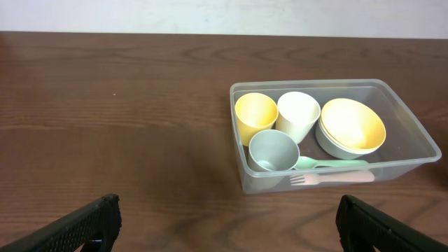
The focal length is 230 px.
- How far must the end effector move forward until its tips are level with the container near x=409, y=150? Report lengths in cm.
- 25.7 centimeters.
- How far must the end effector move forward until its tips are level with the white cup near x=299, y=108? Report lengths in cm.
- 31.8 centimeters.
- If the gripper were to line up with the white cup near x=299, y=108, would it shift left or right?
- Right.
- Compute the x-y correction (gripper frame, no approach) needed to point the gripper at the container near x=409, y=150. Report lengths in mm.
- 314 millimeters to the right and 133 millimeters down.
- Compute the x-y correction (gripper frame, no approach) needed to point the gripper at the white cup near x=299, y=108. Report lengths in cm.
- 13.4 centimeters to the right and 8.1 centimeters down.
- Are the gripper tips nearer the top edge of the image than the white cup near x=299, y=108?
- No.
